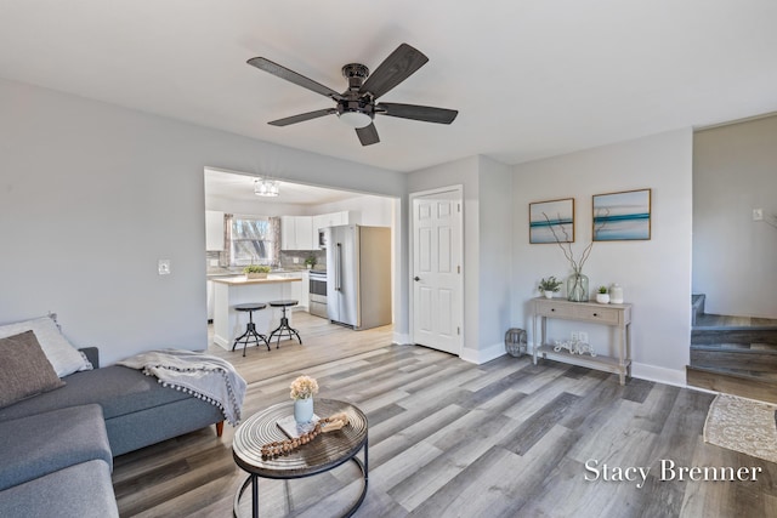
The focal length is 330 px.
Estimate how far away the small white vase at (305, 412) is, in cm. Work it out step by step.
Endpoints: (304, 398), (304, 423)
True size ~ 13.5 cm
Size in the image = 423 - 398 = 25 px
Depth = focal length * true size / size in the image = 330 * 13.5 / 25 = 178.2 cm
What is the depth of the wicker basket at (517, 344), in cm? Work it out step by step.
Endpoints: (515, 327), (515, 357)
True size ~ 38.9 cm
Size in the image = 357 - 327 = 30 px
Depth = focal length * true size / size in the image = 330 * 38.9 / 30 = 427.9 cm
